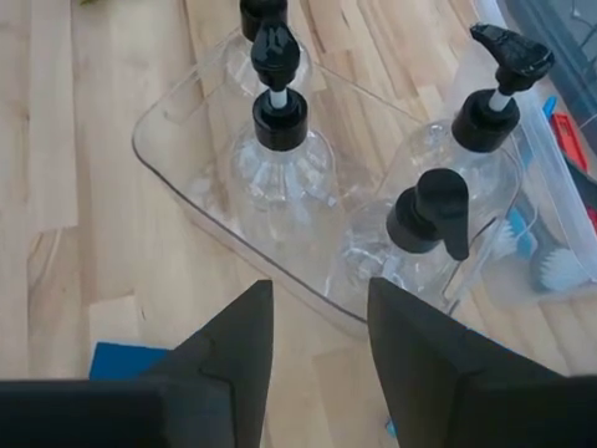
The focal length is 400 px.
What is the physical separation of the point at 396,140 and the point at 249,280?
0.21m

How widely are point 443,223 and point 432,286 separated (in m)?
0.08

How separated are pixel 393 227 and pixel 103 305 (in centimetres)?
26.5

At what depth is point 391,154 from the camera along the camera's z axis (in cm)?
41.9

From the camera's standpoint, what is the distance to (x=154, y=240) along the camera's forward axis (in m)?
0.37

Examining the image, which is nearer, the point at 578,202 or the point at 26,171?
the point at 578,202

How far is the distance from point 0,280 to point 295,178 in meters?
0.29

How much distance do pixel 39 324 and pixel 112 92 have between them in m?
0.25

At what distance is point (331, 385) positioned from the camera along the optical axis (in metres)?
0.33

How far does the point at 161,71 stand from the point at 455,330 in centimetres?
45.5

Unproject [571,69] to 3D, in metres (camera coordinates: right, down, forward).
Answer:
(0.294, -0.167, 0.441)

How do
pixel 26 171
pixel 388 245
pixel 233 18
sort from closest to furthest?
1. pixel 388 245
2. pixel 26 171
3. pixel 233 18

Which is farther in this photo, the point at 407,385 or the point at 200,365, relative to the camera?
the point at 407,385

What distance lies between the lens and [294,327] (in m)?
0.34

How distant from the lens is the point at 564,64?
447 millimetres

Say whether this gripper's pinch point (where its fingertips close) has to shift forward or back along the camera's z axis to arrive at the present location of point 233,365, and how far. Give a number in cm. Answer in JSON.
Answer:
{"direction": "back", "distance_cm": 4.9}

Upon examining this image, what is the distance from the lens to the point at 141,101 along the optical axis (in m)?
0.43

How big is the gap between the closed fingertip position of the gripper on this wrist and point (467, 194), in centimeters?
10.2

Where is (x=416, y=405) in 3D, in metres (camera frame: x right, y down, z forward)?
(0.023, 0.035, 0.078)

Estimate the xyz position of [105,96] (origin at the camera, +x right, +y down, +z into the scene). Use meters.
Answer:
(-0.210, -0.139, 0.430)

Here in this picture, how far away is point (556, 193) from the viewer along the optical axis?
239mm

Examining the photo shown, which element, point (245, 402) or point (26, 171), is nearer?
point (245, 402)

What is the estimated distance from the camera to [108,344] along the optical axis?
32.1 centimetres

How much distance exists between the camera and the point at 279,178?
25.3cm

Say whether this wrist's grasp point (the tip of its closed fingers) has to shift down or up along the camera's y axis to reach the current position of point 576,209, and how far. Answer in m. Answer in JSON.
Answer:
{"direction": "up", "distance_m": 0.027}

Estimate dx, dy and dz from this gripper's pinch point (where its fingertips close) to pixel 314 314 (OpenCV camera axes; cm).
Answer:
(0.6, 5.9, 24.1)

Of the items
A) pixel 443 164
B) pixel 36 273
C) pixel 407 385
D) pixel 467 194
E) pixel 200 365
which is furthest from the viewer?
pixel 36 273
